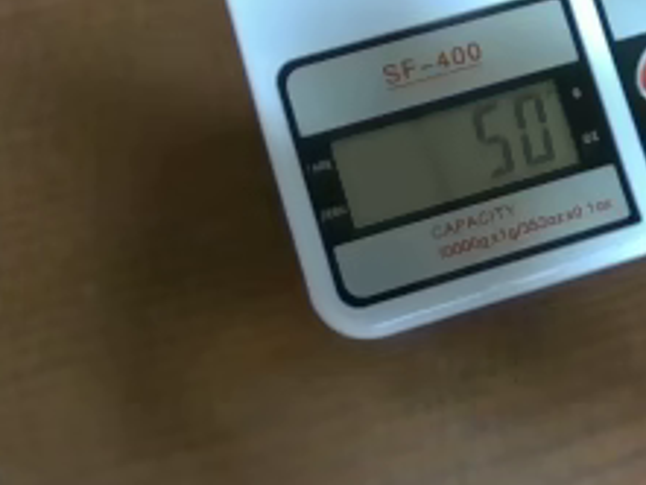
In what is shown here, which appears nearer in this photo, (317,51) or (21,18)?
(317,51)

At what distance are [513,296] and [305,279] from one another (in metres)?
0.048

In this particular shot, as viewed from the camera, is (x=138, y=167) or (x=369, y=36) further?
(x=138, y=167)

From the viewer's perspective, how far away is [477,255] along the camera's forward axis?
0.665 feet

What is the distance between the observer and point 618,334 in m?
0.211

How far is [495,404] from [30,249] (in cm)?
11.1

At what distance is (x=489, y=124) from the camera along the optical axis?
0.204 m

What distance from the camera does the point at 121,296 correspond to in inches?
8.74

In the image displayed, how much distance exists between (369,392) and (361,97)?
0.065m

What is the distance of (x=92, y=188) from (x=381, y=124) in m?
0.071

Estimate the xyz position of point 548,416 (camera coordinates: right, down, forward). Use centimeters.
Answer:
(5.0, 3.9, 20.9)

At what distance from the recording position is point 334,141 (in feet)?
0.675

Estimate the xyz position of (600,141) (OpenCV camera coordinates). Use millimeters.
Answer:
(61, -22, 203)

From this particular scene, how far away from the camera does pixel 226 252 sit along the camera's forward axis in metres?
0.222

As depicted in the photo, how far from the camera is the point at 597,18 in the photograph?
20.5 centimetres

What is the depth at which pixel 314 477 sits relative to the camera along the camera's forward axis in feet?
0.692

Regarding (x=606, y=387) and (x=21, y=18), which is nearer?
(x=606, y=387)

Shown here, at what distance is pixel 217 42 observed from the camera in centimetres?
23.3

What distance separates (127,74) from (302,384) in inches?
3.35

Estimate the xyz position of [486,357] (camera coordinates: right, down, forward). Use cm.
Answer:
(3.7, 2.6, 21.3)

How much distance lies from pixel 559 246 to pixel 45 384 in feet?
0.383
